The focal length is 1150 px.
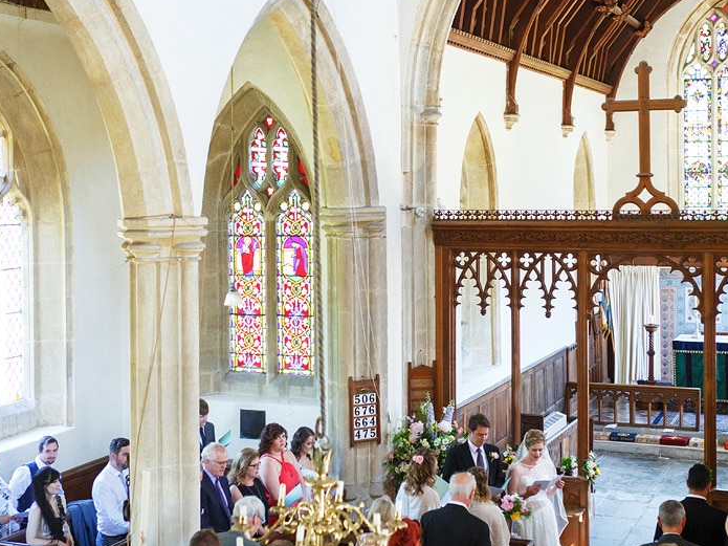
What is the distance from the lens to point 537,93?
14257 mm

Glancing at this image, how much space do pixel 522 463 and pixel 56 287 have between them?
4402mm

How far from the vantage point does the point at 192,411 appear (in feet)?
22.3

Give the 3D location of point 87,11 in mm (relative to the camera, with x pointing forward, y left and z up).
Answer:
(6196, 1491, 1412)

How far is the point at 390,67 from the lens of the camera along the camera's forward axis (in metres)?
9.72

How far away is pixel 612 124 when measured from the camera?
1730 centimetres

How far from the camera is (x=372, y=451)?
372 inches

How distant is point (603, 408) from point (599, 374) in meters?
1.04

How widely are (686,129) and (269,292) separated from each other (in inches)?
334

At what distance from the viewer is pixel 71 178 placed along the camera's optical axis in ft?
32.1

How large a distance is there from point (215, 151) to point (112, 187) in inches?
67.0

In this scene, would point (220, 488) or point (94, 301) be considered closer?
point (220, 488)

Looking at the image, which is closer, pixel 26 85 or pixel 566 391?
pixel 26 85

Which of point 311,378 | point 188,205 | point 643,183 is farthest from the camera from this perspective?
point 311,378

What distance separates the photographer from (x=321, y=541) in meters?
3.32

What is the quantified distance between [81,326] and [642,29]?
10.2m

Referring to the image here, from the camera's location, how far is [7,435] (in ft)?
30.5

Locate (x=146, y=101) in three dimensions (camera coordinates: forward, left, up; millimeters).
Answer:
(6532, 1239, 977)

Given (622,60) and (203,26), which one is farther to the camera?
(622,60)

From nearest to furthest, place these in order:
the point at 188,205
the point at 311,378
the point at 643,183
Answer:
the point at 188,205 → the point at 643,183 → the point at 311,378

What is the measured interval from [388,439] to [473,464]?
177cm

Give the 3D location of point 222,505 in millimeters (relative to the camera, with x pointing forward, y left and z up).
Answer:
(7275, 898, -1477)

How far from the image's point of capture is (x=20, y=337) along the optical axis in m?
9.66
